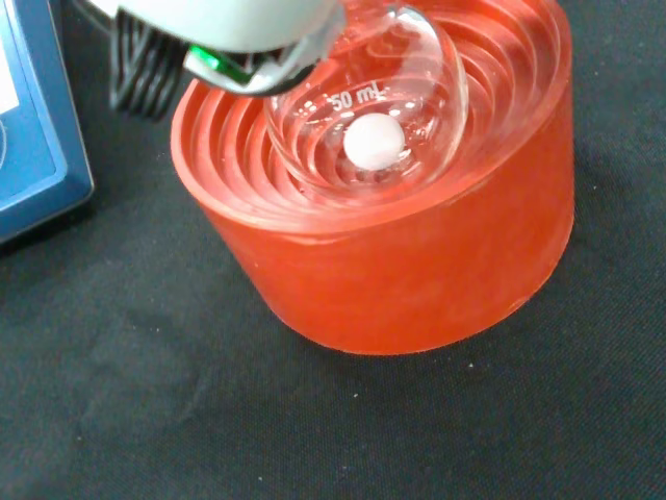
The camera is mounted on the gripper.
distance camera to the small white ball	0.14 m
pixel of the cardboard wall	cardboard wall not found
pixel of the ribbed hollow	<417, 240>
